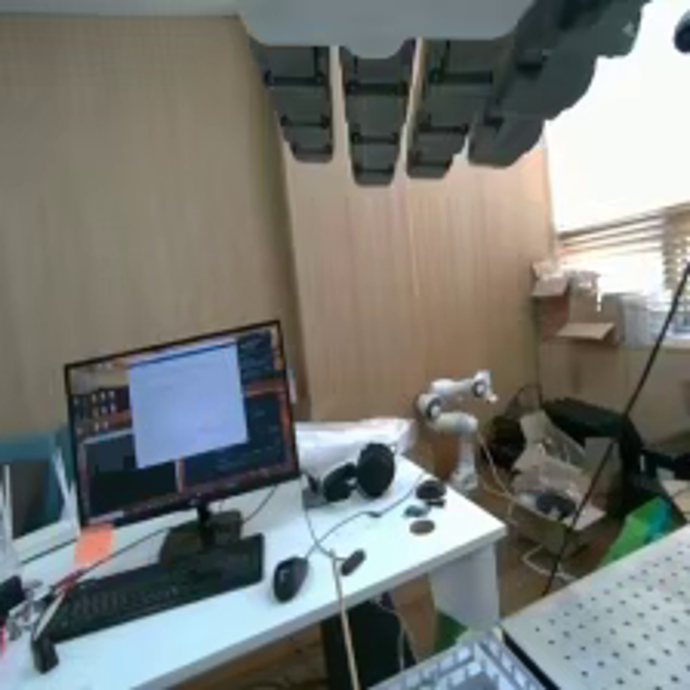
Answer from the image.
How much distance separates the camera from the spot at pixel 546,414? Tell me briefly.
Approximately 8.6 ft.
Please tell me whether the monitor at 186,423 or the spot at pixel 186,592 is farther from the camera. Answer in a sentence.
It would be the monitor at 186,423.
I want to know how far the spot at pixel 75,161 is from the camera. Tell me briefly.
Looks like 7.9 ft.
